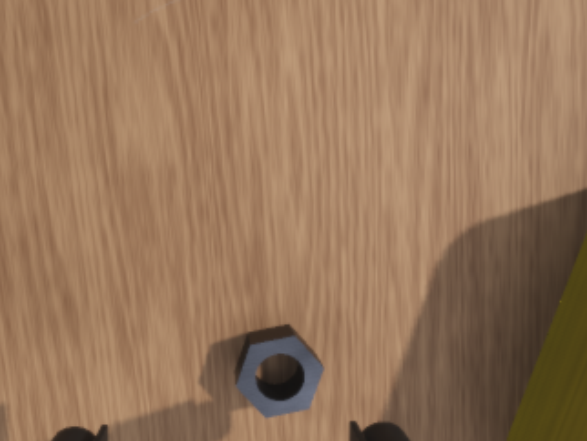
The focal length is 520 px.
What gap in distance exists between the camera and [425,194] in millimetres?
185

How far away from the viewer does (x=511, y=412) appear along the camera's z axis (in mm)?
198

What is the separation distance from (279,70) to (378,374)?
0.111 metres

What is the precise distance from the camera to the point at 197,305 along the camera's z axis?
0.579ft

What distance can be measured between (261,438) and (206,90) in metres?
0.123

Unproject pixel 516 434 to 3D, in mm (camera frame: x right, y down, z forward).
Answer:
(79, 77, 194)

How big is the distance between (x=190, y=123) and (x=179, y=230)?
0.036m

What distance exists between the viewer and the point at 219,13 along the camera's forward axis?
0.168 meters

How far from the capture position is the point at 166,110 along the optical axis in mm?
169

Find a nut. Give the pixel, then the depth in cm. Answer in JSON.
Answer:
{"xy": [287, 390], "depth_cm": 17.6}

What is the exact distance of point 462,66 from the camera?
0.598ft

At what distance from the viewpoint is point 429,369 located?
0.191 meters

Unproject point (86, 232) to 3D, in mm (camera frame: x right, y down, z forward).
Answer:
(-70, 4, 168)

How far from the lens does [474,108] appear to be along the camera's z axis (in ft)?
0.604
